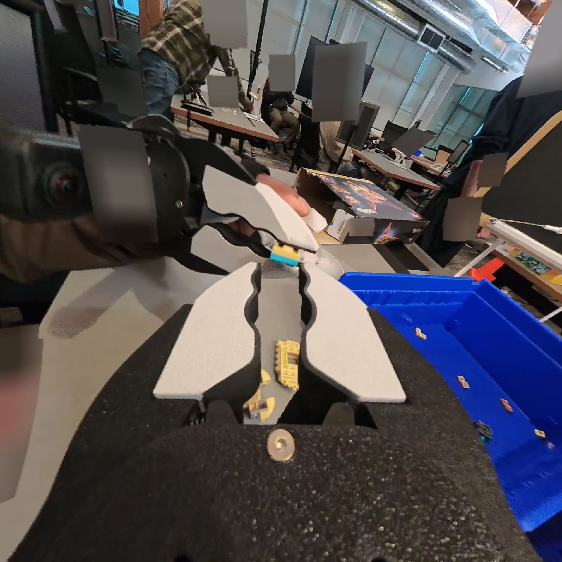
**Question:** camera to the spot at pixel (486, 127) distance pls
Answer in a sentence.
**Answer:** From where the picture was taken, the spot at pixel (486, 127) is about 1.18 m away.

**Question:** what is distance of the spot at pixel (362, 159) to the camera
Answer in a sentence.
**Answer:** The depth of the spot at pixel (362, 159) is 2.43 m.

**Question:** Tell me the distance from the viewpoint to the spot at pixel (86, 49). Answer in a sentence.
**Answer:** The range from the camera to the spot at pixel (86, 49) is 1.76 m.

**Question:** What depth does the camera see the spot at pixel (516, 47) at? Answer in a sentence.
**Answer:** The estimated depth of the spot at pixel (516, 47) from the camera is 4.37 m.

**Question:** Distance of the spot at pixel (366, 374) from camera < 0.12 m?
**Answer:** Yes.

